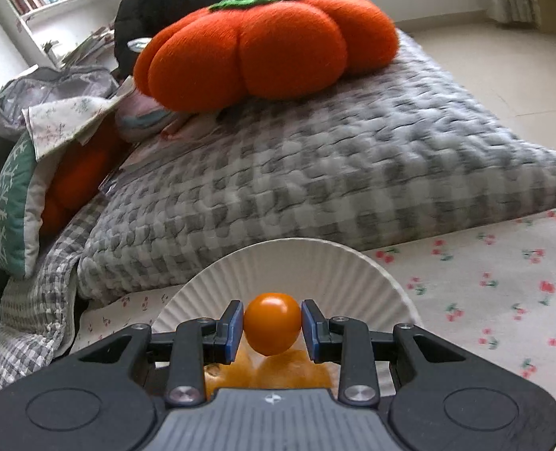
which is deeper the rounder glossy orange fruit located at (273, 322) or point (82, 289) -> point (82, 289)
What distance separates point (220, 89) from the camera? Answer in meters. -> 0.285 meters
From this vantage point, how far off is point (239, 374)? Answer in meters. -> 0.169 meters
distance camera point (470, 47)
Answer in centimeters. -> 113.6 centimeters
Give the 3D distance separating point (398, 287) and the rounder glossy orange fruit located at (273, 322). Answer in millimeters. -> 73 millimeters
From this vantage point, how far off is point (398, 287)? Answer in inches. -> 5.9 inches
